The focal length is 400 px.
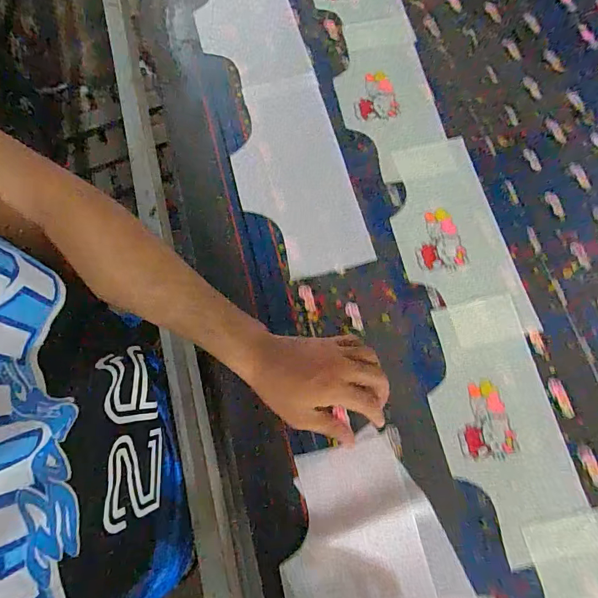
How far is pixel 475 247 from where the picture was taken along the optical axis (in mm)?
530

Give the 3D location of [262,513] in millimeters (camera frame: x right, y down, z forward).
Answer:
(-41, 240, 451)

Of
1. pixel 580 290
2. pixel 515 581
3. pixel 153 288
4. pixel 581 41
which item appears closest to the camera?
pixel 153 288

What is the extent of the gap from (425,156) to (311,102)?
18.8 cm

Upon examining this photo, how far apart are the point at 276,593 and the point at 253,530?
0.204 feet

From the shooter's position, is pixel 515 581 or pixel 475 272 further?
pixel 475 272

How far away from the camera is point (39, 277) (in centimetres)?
26.5

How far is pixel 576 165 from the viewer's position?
0.567 m

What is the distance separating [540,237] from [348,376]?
33.4cm

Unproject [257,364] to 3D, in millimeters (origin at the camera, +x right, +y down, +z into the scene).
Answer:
(-42, 66, 405)

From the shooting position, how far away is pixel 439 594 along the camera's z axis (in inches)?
16.44

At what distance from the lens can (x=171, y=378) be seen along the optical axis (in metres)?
0.455

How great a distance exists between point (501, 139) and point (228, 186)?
395 mm

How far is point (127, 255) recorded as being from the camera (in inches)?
14.18

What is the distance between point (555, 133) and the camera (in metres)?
0.586

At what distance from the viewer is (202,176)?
0.582 m

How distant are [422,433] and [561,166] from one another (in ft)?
1.390

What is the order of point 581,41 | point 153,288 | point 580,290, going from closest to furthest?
point 153,288 < point 580,290 < point 581,41

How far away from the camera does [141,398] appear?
352mm

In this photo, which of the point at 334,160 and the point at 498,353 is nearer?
the point at 498,353

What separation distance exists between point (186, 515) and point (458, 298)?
1.347 feet

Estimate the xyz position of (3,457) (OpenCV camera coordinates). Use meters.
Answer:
(-0.150, 0.081, 0.205)

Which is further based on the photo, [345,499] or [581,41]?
[581,41]
